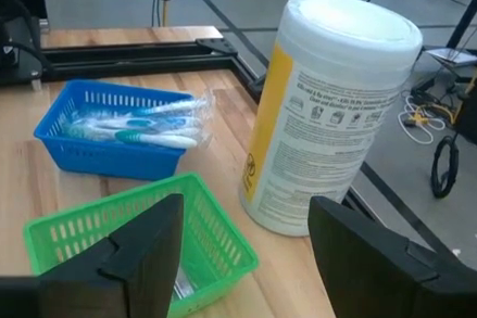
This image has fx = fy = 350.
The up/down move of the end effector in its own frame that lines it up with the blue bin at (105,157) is 84 millimetres down.
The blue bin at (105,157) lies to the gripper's left.
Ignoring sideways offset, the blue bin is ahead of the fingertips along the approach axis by 243 millimetres.
